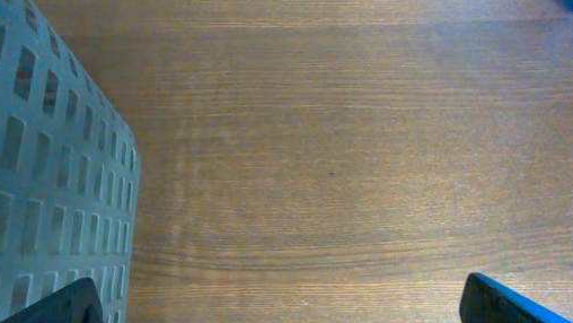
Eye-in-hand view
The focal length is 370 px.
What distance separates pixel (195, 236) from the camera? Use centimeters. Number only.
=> 37.0
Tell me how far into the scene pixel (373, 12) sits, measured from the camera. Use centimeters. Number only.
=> 43.0
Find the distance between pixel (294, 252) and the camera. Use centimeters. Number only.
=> 36.3
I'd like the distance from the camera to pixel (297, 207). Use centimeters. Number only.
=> 37.5
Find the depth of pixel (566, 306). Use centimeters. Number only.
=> 34.1
